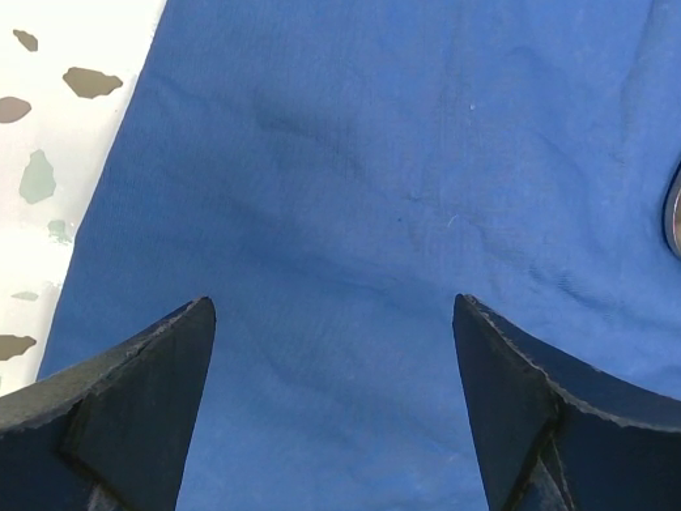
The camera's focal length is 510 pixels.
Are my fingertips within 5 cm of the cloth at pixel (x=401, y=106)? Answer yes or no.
no
